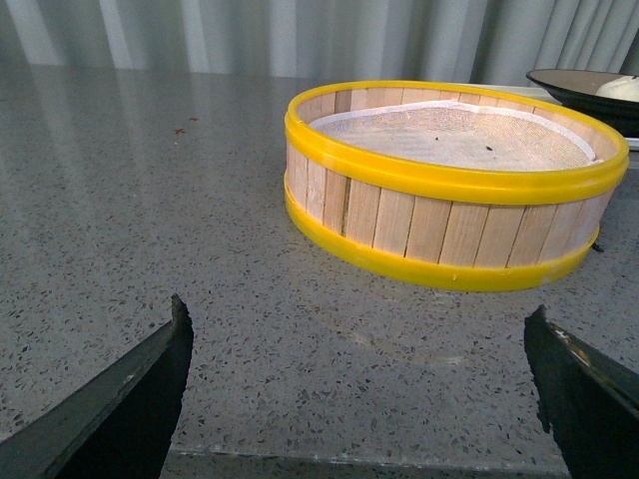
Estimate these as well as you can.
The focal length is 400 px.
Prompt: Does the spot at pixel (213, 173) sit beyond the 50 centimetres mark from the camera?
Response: no

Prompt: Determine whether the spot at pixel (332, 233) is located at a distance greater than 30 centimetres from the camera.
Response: no

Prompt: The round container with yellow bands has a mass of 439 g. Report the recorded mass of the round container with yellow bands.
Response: 439 g

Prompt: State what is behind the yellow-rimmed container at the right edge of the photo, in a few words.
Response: A dark, shallow bowl-like pan

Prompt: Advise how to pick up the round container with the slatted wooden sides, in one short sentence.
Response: Grip it firmly by its rim and keep it level as you lift.

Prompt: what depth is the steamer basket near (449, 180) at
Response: Roughly 18.6 centimetres.

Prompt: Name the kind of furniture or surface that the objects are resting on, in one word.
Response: Countertop

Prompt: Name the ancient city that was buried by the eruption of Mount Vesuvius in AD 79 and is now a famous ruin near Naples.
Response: Pompeii

